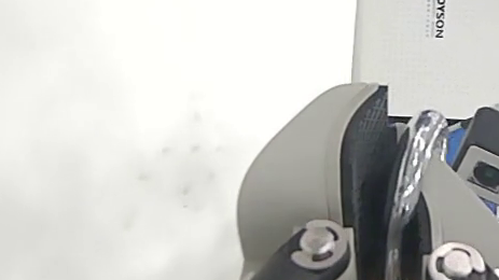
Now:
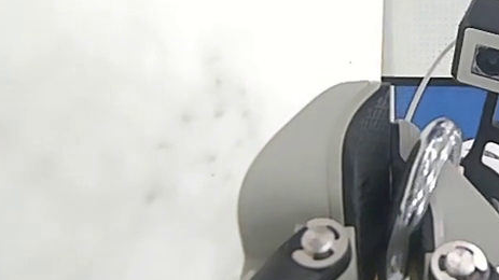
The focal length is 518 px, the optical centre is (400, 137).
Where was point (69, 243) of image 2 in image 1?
[51, 265]
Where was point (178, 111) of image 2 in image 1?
[158, 143]
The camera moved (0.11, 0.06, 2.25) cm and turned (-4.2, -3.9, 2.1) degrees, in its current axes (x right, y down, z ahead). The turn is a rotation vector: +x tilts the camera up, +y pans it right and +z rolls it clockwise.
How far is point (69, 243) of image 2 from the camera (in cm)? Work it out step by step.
In image 1: (51, 265)
Lens distortion: too large to triangulate
Depth ≈ 18.9 cm
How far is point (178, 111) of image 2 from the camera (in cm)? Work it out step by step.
In image 1: (158, 143)
Lens distortion: small
Corrected for the turn = (158, 143) rotated by (4.2, 3.9, -2.1) degrees = (199, 113)
Parallax in x = 199 − 178 = 21 px
Pixels from centre = 199 − 400 = -201 px
Depth = (focal length × move right − pixels from centre × move ahead) / parallax = (518 × 0.11 − (-201) × 2.25) / 21 = (56.98 − (-452.25)) / 21 = 509.23 / 21 = 24.2 cm
